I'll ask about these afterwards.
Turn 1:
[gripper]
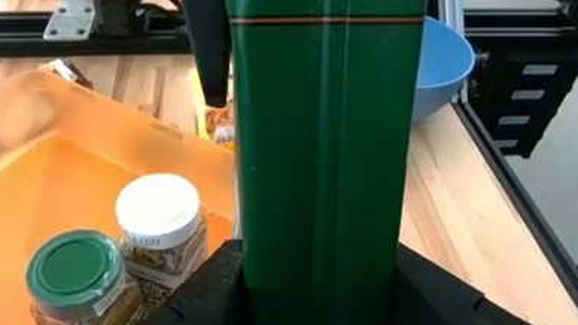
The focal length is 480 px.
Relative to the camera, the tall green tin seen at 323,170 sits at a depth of 0.076 metres.
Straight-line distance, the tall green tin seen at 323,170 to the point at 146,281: 0.223 metres.
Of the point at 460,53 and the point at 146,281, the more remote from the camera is the point at 460,53.
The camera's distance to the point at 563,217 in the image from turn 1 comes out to 1.630 metres.
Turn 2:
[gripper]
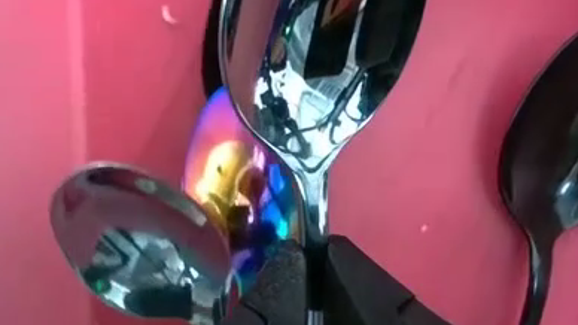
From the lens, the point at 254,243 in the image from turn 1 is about 0.080 metres away.
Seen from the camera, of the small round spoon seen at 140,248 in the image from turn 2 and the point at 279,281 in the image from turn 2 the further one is the small round spoon seen at 140,248 in the image from turn 2.
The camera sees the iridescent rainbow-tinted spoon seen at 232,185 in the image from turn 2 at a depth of 0.125 metres.
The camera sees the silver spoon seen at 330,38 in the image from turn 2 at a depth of 0.106 metres.
